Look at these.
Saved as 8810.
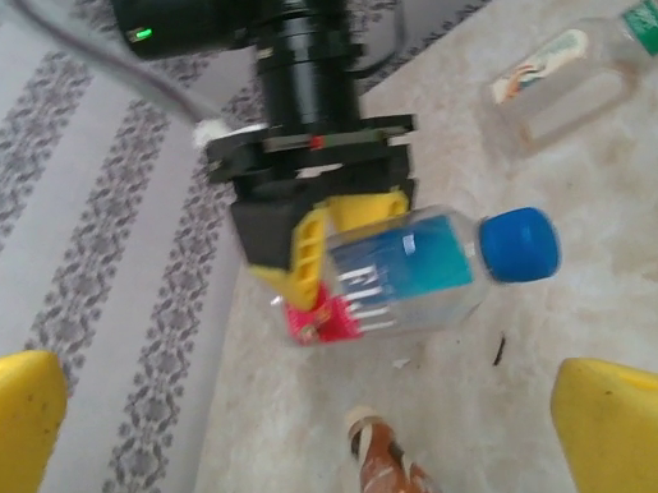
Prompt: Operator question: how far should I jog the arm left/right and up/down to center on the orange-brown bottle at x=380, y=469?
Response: 51mm to the right, then 251mm down

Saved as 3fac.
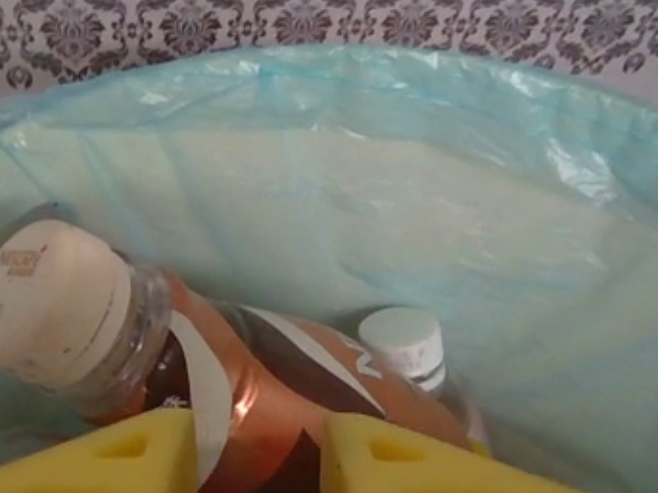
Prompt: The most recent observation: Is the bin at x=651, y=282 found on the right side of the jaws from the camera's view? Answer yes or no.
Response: yes

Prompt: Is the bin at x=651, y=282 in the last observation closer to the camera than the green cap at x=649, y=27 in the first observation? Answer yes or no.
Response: yes

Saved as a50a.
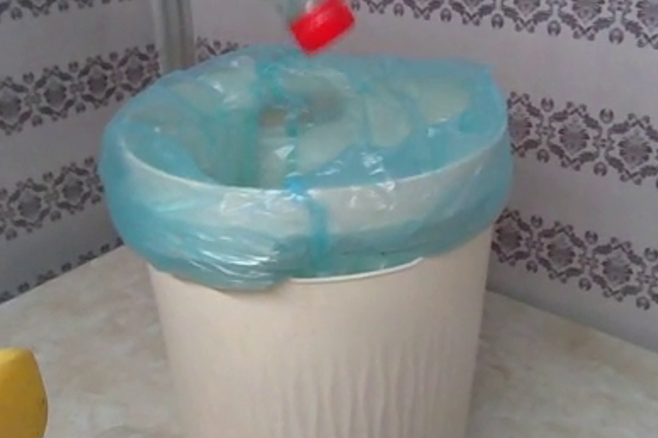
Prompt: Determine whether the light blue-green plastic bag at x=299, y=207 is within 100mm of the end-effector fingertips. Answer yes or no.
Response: no

